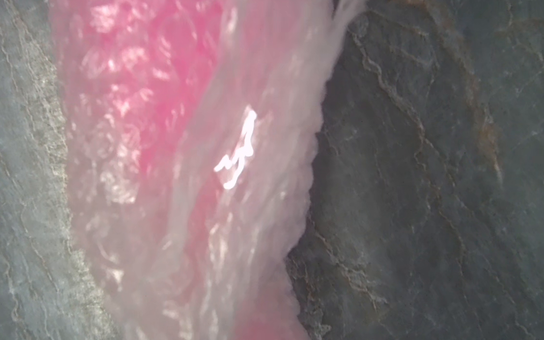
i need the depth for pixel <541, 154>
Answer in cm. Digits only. 20
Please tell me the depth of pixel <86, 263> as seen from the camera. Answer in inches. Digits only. 6
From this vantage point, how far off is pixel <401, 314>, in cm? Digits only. 19
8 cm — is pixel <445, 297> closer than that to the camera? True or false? false
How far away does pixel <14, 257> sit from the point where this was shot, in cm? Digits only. 14
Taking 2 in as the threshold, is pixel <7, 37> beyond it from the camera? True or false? true
